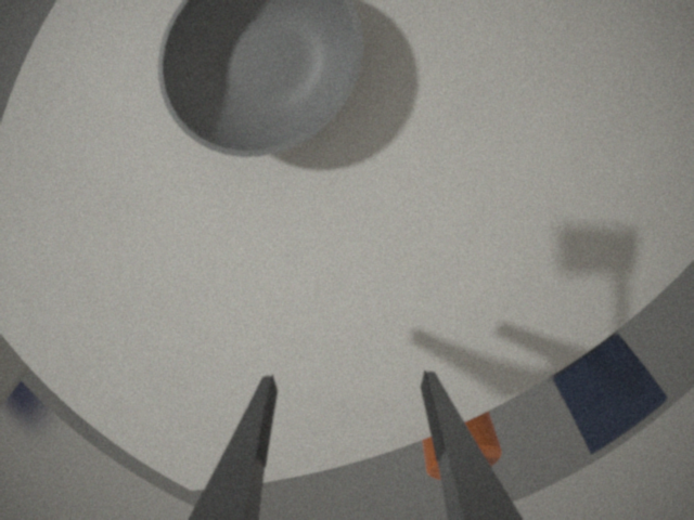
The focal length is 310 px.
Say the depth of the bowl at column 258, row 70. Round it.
13 centimeters
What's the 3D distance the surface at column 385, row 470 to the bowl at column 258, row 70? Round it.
252 centimeters
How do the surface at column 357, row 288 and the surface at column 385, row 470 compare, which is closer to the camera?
the surface at column 357, row 288
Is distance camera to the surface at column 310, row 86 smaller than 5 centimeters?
no
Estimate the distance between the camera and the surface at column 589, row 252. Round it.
18 centimeters
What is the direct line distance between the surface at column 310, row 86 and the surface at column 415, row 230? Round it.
10 centimeters
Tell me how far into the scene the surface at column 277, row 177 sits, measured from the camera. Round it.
16 centimeters
